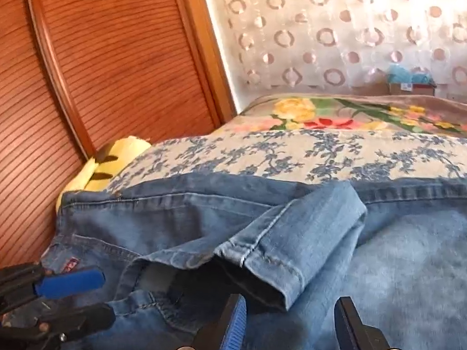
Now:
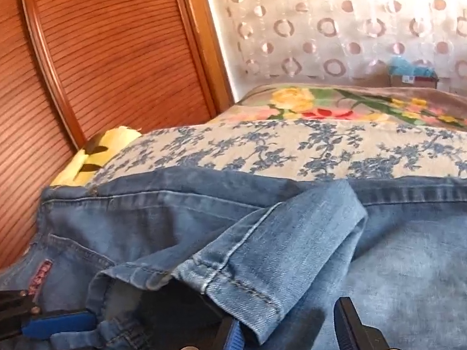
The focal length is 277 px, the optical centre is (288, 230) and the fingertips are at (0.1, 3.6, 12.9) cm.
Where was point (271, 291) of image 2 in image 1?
[294, 264]
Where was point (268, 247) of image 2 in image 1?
[290, 232]
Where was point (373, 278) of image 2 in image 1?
[373, 261]
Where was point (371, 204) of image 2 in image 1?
[370, 203]
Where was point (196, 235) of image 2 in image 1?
[221, 230]
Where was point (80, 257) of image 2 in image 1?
[108, 253]
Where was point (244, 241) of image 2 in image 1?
[270, 228]
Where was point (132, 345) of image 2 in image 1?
[162, 314]
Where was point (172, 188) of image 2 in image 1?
[196, 190]
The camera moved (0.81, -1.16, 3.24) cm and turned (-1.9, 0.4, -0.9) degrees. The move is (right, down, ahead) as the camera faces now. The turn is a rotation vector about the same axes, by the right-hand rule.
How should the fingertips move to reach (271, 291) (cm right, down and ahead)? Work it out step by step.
In image 1: (294, 264)
Lens distortion: small
With the camera's turn undone = (294, 264) rotated by (1.9, -0.4, 0.9) degrees = (292, 255)
Disparity in y = 255 − 291 = -36 px
Pixels from centre = 255 − 230 = 25 px
Depth = (focal length × move down − pixels from centre × move ahead) / disparity = (277 × (-1.16) − 25 × 3.24) / (-36) = (-321.32 − 81) / (-36) = -402.32 / (-36) = 11.2 cm
Right of the camera = (x − centre x) × depth / focal length = (271 − 288) × 11.2 / 277 = -0.7 cm
Down from the camera = (y − centre y) × depth / focal length = (291 − 230) × 11.2 / 277 = 2.5 cm
Offset = (right, down, depth) − fingertips = (-0.7, 2.5, 11.2) − (0.1, 3.6, 12.9) = (-0.8, -1.1, -1.7) cm
Is that point where the fingertips would close? maybe
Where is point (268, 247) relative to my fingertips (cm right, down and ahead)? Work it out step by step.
In image 1: (290, 232)
Lens distortion: small
With the camera's turn undone = (290, 232) rotated by (1.9, -0.4, 0.9) degrees = (288, 223)
Disparity in y = 223 − 247 = -24 px
Pixels from centre = 223 − 230 = -7 px
Depth = (focal length × move down − pixels from centre × move ahead) / disparity = (277 × (-1.16) − (-7) × 3.24) / (-24) = (-321.32 − (-22.68)) / (-24) = -298.64 / (-24) = 12.4 cm
Right of the camera = (x − centre x) × depth / focal length = (268 − 288) × 12.4 / 277 = -0.9 cm
Down from the camera = (y − centre y) × depth / focal length = (247 − 230) × 12.4 / 277 = 0.8 cm
Offset = (right, down, depth) − fingertips = (-0.9, 0.8, 12.4) − (0.1, 3.6, 12.9) = (-1.0, -2.8, -0.5) cm
Is that point where the fingertips would close? no
